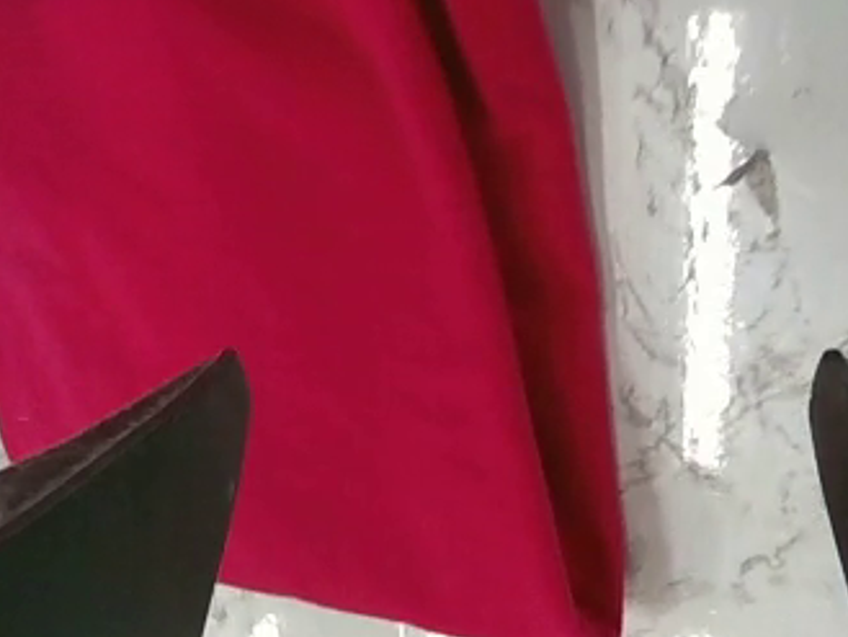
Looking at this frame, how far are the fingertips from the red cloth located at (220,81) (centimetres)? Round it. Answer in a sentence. Measured from the fingertips, the red cloth located at (220,81) is 13 cm away.
